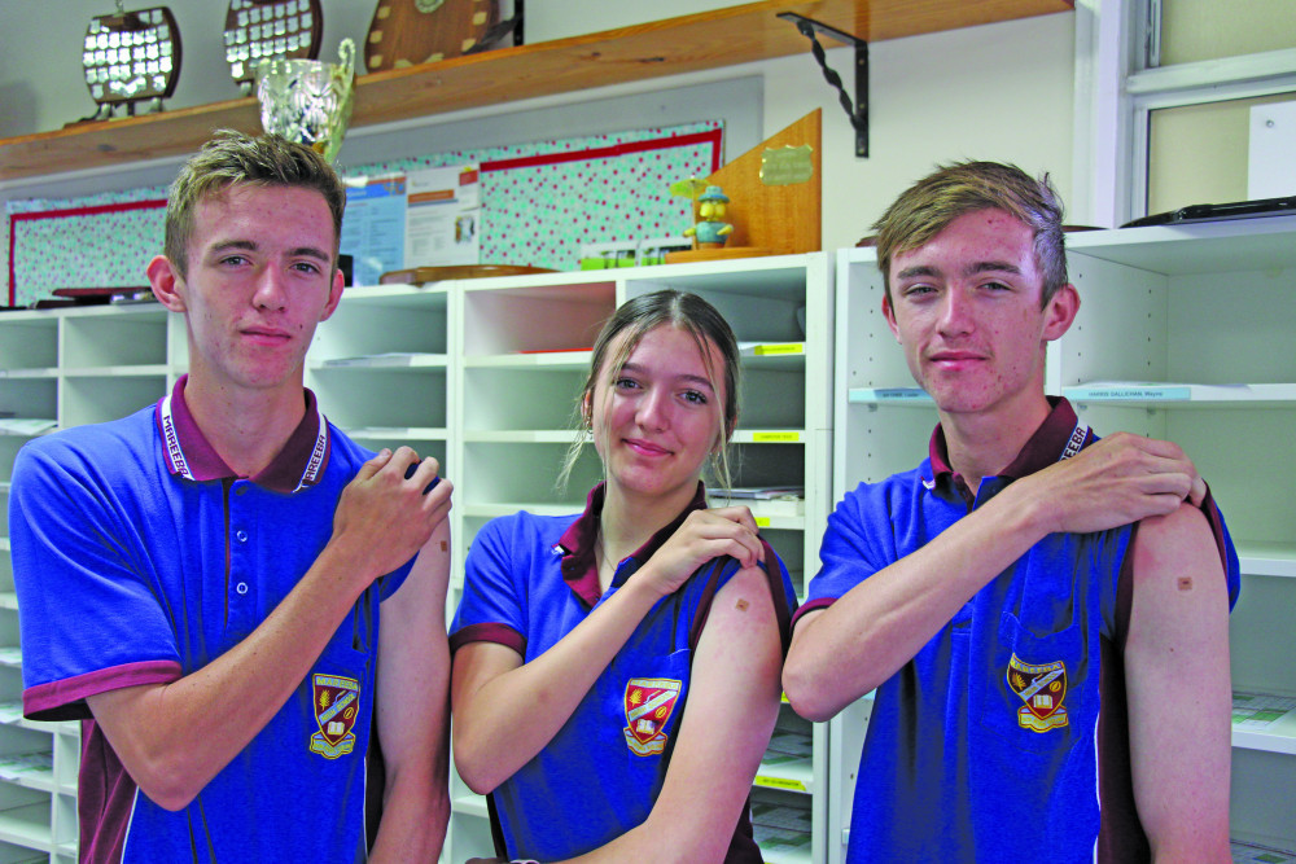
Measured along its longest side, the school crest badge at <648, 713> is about 0.08 meters.
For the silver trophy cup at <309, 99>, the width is 0.16 meters.
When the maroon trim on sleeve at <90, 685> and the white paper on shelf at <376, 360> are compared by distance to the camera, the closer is the maroon trim on sleeve.
